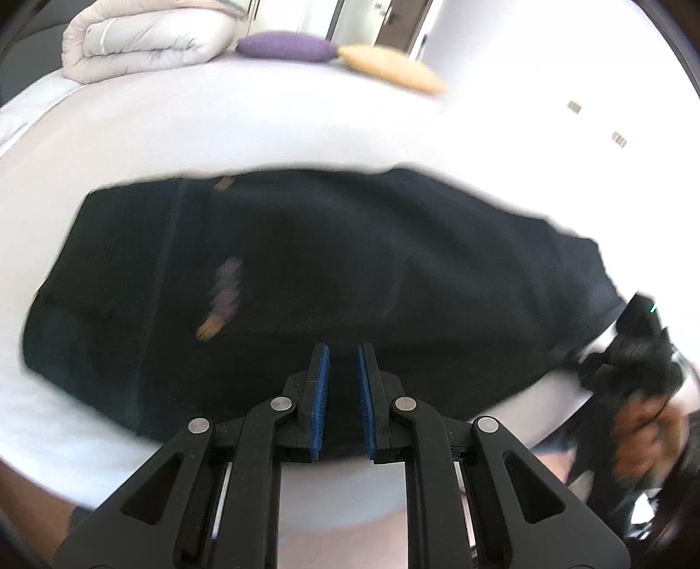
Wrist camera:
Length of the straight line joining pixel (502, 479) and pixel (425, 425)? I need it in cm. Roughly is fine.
3 centimeters
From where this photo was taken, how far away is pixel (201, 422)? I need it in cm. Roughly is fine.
7 centimeters
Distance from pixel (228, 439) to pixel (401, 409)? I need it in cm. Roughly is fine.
5 centimeters
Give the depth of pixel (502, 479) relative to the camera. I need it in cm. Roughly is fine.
4 centimeters
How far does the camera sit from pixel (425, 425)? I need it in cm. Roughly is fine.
7 centimeters
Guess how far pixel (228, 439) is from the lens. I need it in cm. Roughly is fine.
6 centimeters
